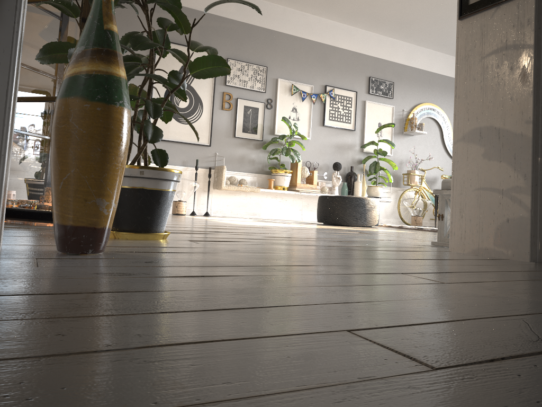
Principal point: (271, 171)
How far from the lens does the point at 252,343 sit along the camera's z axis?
0.56m

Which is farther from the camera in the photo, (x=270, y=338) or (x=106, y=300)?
(x=106, y=300)

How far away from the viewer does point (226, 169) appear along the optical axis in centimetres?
613

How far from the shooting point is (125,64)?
6.79ft

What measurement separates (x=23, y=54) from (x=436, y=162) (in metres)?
6.84

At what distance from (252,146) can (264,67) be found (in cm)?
111

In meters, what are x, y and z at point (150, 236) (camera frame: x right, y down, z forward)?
(-0.49, 0.26, 1.89)

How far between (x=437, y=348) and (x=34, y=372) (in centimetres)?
46

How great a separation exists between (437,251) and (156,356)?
79.5 inches

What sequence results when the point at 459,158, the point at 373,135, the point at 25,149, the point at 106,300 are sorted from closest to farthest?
1. the point at 106,300
2. the point at 459,158
3. the point at 25,149
4. the point at 373,135

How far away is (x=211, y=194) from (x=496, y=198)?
4276 millimetres

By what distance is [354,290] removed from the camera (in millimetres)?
993

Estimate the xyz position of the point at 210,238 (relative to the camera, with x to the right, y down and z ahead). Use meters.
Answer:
(-0.29, 0.32, 2.22)

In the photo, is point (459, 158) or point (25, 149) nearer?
point (459, 158)

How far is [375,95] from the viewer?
289 inches

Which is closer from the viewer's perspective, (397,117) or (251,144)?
(251,144)

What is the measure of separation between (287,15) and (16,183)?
5.01m

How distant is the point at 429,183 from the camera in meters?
7.86

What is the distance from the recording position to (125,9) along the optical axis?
559cm

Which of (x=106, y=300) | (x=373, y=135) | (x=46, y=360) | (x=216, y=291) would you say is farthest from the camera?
(x=373, y=135)

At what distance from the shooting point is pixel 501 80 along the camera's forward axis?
2163 millimetres

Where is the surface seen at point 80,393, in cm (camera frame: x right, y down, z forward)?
(-16, 19, 39)

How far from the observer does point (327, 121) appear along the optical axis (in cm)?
689
